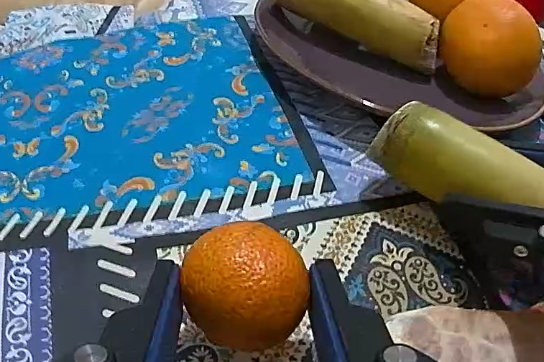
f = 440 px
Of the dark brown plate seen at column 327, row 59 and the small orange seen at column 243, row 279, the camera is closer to the small orange.
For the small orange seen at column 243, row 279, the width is 1.3 in.
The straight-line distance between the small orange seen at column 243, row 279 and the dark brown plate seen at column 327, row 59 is 6.9 in.
